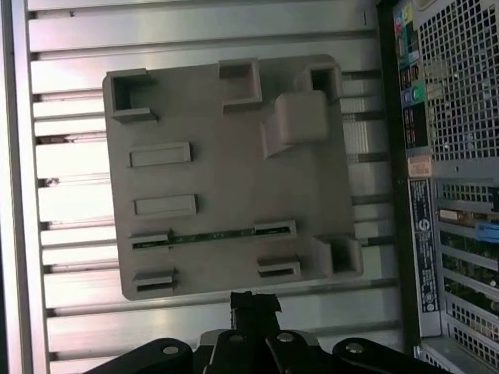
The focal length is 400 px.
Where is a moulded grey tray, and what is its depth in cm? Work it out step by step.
Position in the image: (228, 163)
Edges: (113, 186), (346, 162)
Span in pixels = √((346 − 113)² + (186 − 162)²) = 234 px
Physical span ≈ 21.4 cm
Distance = focal length × physical span ÷ span in pixels = 400 × 21.4 ÷ 234 = 36.6 cm
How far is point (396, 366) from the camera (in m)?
0.105
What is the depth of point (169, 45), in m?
0.373
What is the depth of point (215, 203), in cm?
35.9
